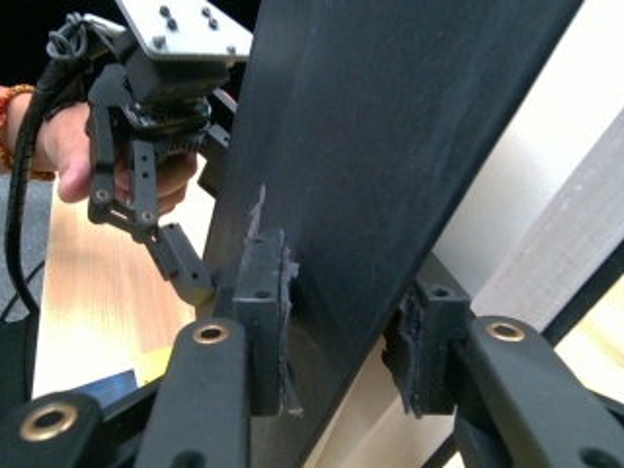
| distant one of pixel x=69, y=244, pixel x=16, y=390 | Pixel x=69, y=244. |
| depth to pixel x=199, y=390 | 2 inches. |
| closest to lens, pixel x=209, y=125 or pixel x=311, y=318 | Pixel x=311, y=318. |
| farther one between pixel x=100, y=238 and pixel x=277, y=160 | Pixel x=100, y=238. |
